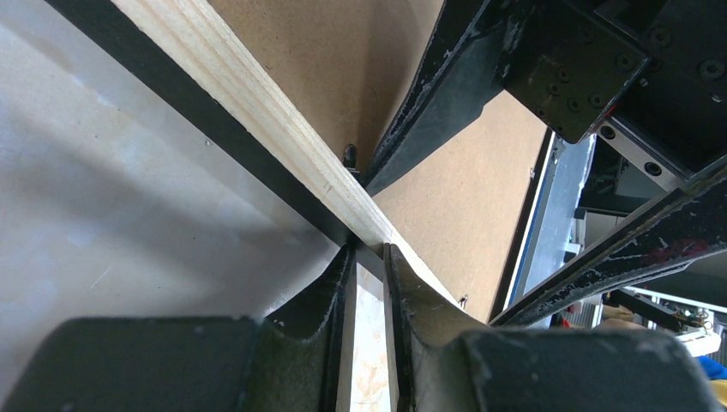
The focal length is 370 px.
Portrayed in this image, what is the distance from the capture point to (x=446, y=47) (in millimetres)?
115

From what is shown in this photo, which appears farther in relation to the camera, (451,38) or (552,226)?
(552,226)

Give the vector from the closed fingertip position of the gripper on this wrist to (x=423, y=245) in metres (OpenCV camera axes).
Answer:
(0.031, 0.003, 0.062)

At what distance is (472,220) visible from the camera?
272mm

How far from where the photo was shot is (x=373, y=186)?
0.475ft

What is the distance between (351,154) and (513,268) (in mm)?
327

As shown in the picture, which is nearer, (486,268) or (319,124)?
(319,124)

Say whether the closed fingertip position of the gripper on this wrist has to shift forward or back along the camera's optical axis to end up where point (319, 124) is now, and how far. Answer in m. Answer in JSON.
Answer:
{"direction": "back", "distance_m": 0.026}

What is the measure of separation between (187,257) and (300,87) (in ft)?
0.196

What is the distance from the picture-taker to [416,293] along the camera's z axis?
3.69 inches

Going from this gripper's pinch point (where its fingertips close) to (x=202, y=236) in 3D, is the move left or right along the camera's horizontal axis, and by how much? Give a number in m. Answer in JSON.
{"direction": "left", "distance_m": 0.047}

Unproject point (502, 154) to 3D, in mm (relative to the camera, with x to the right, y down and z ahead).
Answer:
(110, -43, 305)

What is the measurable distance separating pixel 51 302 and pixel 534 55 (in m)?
0.160

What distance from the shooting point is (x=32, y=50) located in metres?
0.069

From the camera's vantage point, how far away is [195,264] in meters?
0.103

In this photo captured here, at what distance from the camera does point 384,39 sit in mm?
145

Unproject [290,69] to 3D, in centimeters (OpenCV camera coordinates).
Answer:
(-2.4, -4.0, 11.0)

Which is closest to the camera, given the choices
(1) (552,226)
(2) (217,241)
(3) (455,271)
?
(2) (217,241)

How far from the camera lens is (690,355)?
1.24 inches

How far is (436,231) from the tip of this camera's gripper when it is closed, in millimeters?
84

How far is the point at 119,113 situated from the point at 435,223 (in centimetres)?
17.0

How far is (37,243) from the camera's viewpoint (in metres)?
0.073

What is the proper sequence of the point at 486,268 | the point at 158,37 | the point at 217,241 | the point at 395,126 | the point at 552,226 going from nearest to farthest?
the point at 158,37
the point at 217,241
the point at 395,126
the point at 486,268
the point at 552,226

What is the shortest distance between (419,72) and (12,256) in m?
0.113

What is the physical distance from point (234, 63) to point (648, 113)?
0.139 m

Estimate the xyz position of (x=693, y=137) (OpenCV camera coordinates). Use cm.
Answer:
(10.9, -2.3, 12.3)

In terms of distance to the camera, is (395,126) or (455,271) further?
(455,271)
